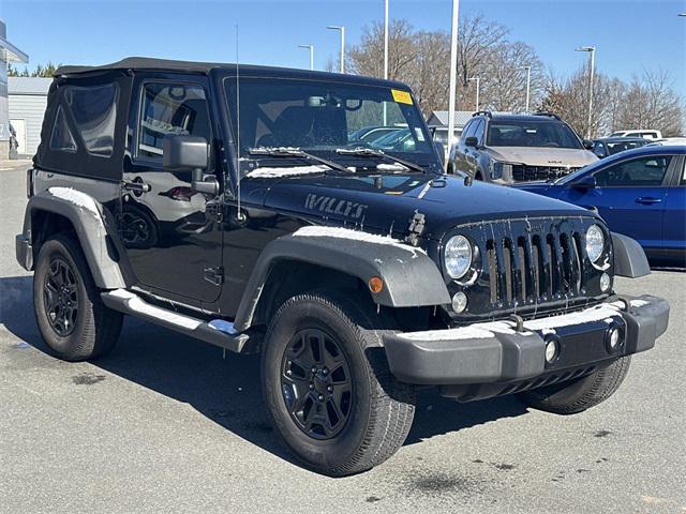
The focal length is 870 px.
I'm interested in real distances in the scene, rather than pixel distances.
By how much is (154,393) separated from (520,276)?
254 cm

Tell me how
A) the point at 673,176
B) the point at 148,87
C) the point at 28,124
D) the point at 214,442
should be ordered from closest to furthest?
the point at 214,442
the point at 148,87
the point at 673,176
the point at 28,124

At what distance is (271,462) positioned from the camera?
14.2 ft

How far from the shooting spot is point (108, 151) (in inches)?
226

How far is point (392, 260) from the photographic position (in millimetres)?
3777

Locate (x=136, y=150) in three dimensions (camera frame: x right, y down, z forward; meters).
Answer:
(-1.31, -0.68, 5.54)

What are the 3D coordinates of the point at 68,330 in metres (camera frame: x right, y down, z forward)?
(-1.93, 0.52, 6.11)

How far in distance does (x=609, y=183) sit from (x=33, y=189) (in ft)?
22.3

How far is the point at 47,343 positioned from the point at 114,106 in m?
1.79

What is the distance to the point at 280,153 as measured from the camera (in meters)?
4.95

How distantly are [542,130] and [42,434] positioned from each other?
12146 mm

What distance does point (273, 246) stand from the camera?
4.28 meters

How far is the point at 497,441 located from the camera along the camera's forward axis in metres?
4.69

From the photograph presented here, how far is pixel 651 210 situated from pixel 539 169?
3.79 meters

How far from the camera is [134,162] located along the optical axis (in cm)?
552

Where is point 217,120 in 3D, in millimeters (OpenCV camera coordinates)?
(-712, -772, 4918)

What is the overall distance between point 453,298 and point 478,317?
17 cm

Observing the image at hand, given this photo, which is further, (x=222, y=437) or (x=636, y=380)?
(x=636, y=380)

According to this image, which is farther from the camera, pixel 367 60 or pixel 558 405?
pixel 367 60

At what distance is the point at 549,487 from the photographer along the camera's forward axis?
4066 mm

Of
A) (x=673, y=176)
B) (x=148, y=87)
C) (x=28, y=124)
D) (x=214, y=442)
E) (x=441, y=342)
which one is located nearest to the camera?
(x=441, y=342)

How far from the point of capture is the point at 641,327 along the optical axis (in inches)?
169

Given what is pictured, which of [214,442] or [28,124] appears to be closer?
[214,442]
